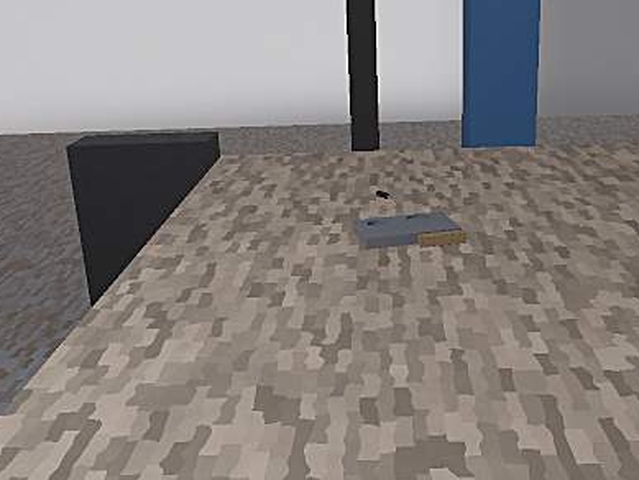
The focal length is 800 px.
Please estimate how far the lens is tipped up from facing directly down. 72 degrees
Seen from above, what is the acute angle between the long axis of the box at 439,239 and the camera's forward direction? 81 degrees
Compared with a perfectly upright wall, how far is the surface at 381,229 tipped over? 89 degrees
